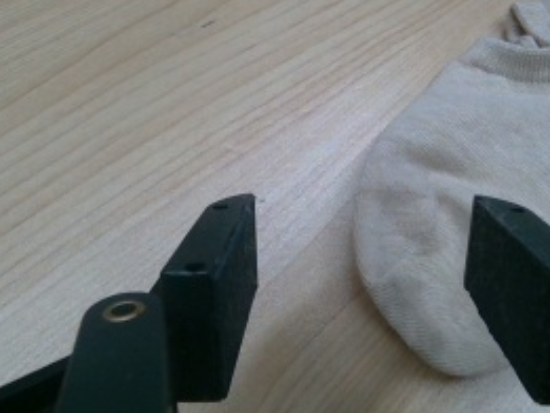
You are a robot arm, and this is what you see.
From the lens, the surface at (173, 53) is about 180 mm away.
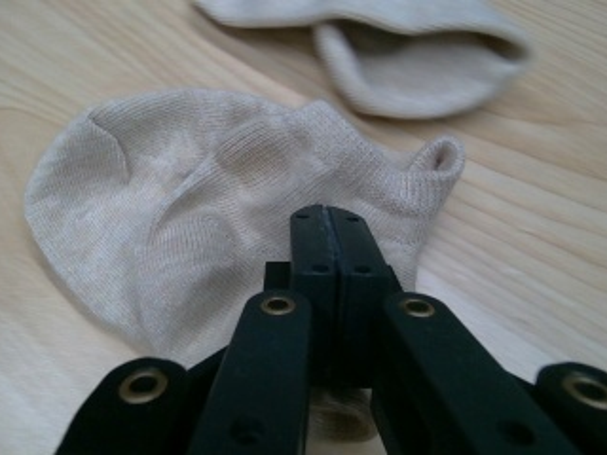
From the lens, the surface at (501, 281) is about 115 mm away.
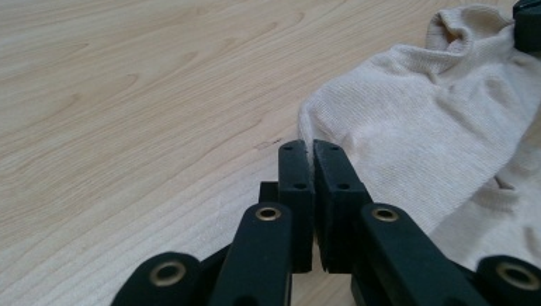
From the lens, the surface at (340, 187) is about 81 mm away.
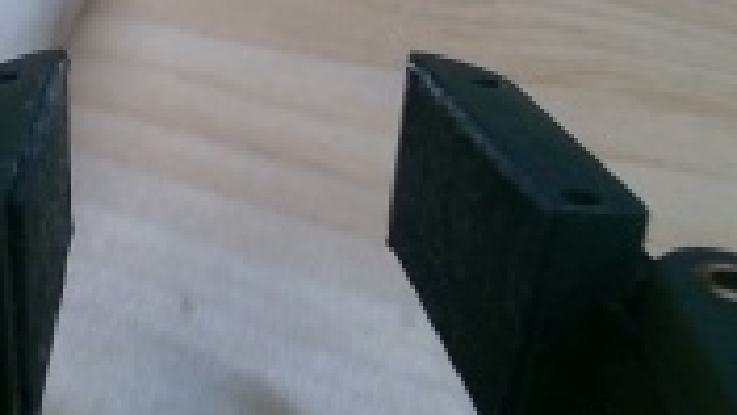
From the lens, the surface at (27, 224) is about 72 mm away.
